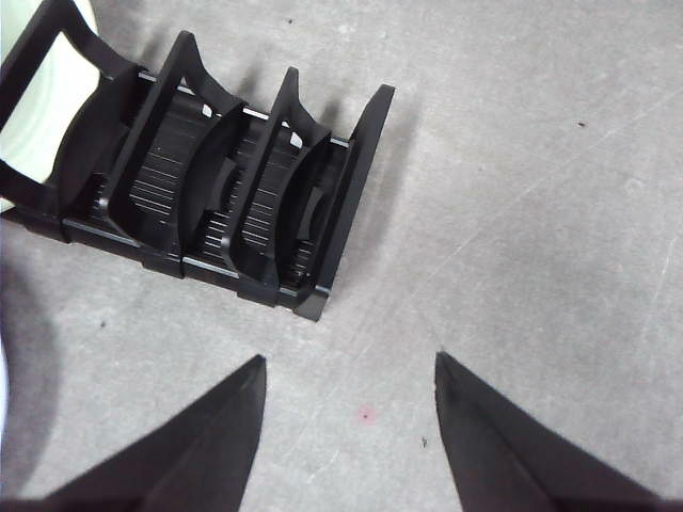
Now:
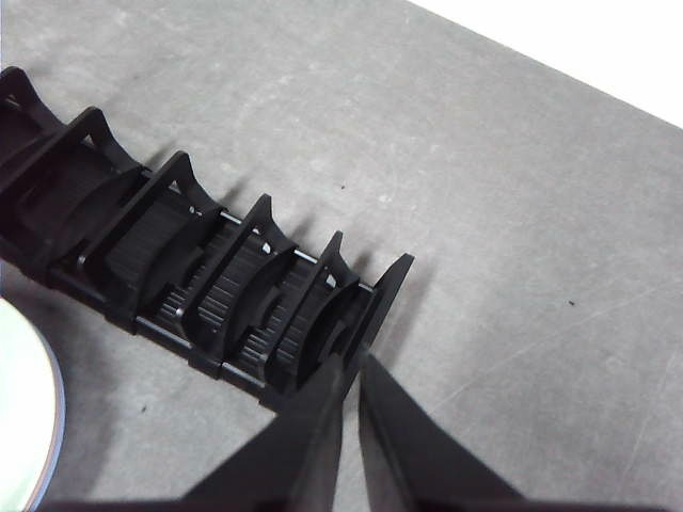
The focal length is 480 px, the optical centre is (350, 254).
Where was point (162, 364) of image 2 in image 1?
[112, 271]
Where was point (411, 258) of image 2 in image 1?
[390, 91]
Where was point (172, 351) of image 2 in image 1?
[119, 254]
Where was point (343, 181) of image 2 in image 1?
[289, 13]
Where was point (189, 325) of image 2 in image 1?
[123, 219]
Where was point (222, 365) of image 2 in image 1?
[182, 260]
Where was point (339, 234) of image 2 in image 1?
[293, 72]
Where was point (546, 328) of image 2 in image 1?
[556, 157]
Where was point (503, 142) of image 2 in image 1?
out of view
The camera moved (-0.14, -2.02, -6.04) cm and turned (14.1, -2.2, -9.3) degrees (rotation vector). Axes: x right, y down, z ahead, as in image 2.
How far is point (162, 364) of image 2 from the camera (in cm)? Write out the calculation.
Same point in image 1: (112, 271)
Lens distortion: small
Corrected for the turn = (112, 271) rotated by (-14.1, 2.2, 9.3) degrees = (119, 352)
Shift in x = 119 - 162 = -43 px
Pixels from centre = 119 - 350 = -231 px
Depth = (focal length · move right - pixels from centre · move ahead) / shift = (480 · (-0.14) - (-231) · (-6.04)) / (-43) = (-67.2 - 1395.24) / (-43) = -1462.44 / (-43) = 34.0 cm
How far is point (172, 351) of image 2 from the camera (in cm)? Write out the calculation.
Same point in image 1: (119, 254)
Lens distortion: small
Corrected for the turn = (119, 254) rotated by (-14.1, 2.2, 9.3) degrees = (130, 336)
Shift in x = 130 - 172 = -42 px
Pixels from centre = 130 - 350 = -220 px
Depth = (focal length · move right - pixels from centre · move ahead) / shift = (480 · (-0.14) - (-220) · (-6.04)) / (-42) = (-67.2 - 1328.8) / (-42) = -1396 / (-42) = 33.2 cm
